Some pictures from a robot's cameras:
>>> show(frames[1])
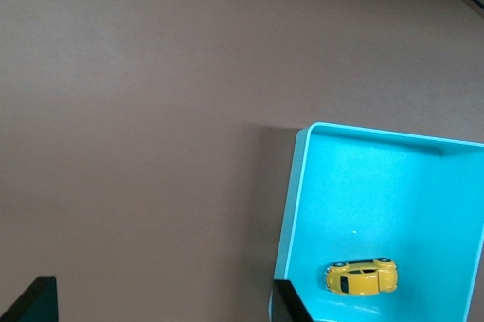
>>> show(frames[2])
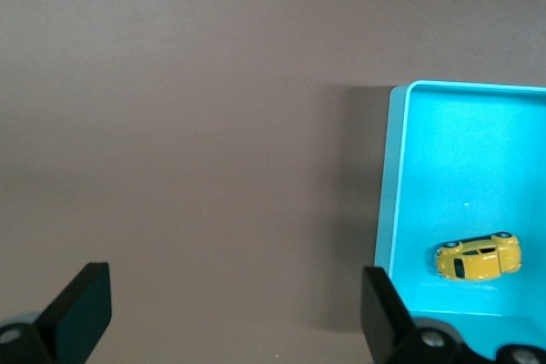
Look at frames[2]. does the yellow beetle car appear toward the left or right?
Right
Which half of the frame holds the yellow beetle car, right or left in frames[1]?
Right
